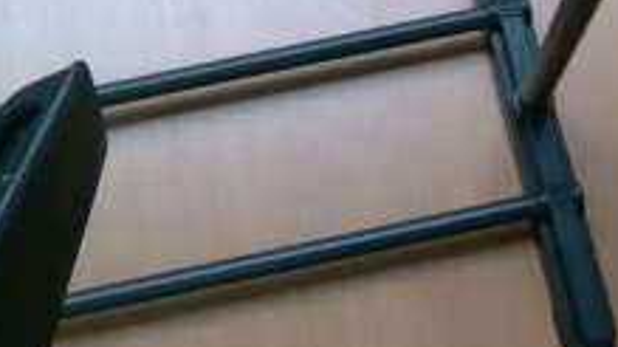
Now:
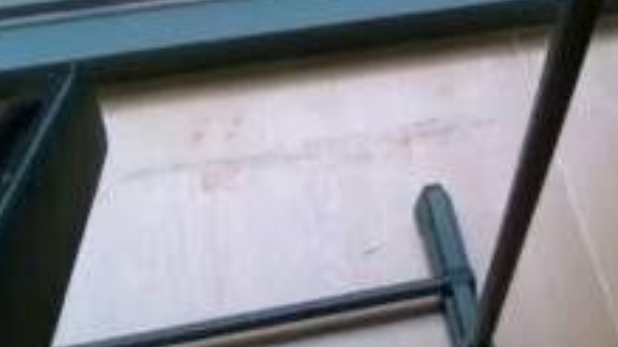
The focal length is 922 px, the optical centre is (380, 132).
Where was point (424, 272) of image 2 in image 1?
[464, 0]
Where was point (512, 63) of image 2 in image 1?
out of view
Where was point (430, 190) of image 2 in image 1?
out of view
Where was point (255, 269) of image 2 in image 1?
out of view
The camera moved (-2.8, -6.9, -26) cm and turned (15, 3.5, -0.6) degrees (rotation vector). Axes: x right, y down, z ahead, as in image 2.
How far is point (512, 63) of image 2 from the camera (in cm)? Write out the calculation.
Match in image 1: out of view, so can't triangulate
Depth ≈ 126.1 cm
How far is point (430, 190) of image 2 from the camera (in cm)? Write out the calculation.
Match in image 1: out of view, so can't triangulate
Depth ≈ 111.7 cm
